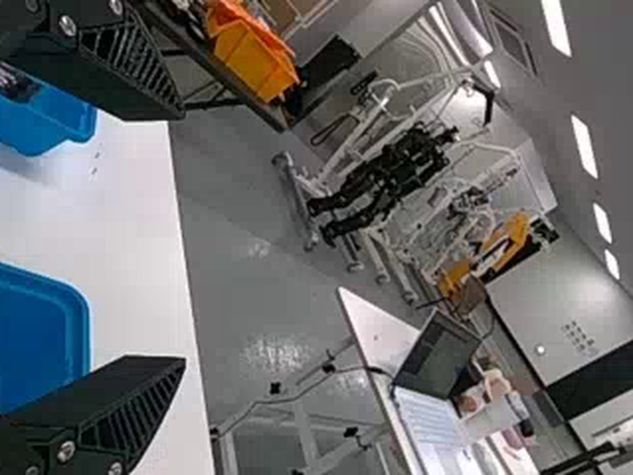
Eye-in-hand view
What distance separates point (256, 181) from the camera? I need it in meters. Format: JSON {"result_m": 3.313}
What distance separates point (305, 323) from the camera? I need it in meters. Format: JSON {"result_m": 2.585}
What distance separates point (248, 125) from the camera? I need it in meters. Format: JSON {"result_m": 4.021}
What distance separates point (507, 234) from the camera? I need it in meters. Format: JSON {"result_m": 5.969}
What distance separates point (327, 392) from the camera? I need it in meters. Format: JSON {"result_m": 2.369}
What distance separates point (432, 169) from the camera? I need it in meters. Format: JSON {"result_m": 3.373}
